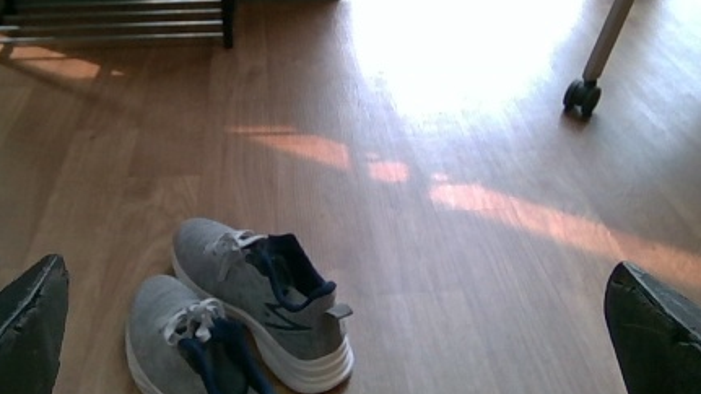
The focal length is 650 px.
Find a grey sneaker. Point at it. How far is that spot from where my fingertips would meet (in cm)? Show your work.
Where the fingertips would meet: at (335, 278), depth ≈ 10.0 cm
Grey sneaker: at (261, 275), depth ≈ 65.8 cm
Forward = object depth - fingertip depth = 65.8 - 10.0 = 55.8 cm
Right of the fingertips ≈ -3.2 cm
Down from the fingertips ≈ 12.2 cm
Total distance = √(forward² + right² + down²) = √(55.8² + (-3.2)² + 12.2²) = 57.2 cm
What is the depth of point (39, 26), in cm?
136.6
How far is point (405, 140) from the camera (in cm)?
101.8
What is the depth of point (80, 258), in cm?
80.2
